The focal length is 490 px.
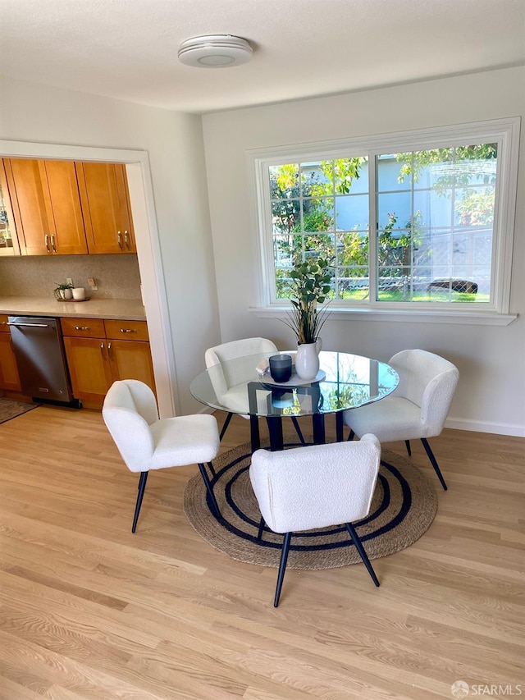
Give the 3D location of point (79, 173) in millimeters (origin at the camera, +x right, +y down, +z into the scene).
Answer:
(-1520, -1462, 4059)

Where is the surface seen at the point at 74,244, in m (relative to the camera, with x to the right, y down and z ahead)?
(-1.66, -0.92, 4.31)

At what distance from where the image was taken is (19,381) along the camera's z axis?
4.60m

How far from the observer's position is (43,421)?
14.0 feet

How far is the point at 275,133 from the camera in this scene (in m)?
3.65

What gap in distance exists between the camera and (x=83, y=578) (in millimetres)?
2312

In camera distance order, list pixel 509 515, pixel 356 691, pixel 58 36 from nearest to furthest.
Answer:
pixel 356 691, pixel 58 36, pixel 509 515

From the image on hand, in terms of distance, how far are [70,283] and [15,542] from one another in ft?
9.63

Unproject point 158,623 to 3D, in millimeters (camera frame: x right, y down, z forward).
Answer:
(-429, 1130, 2025)

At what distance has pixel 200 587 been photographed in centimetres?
221

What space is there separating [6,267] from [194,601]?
14.6ft

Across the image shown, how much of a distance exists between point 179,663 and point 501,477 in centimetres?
210

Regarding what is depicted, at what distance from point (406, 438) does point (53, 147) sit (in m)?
2.57

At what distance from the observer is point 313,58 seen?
2525mm

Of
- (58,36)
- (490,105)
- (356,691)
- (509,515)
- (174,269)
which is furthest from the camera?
(174,269)

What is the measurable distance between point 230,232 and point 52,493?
2337mm

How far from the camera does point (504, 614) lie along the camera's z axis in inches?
76.9

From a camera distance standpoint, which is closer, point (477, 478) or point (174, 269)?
point (477, 478)

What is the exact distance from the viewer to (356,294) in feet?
12.5

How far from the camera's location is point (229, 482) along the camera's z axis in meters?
3.03

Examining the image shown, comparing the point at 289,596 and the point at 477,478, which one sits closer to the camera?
the point at 289,596

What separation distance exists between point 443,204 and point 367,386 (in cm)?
161

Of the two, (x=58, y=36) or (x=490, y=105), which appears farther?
(x=490, y=105)
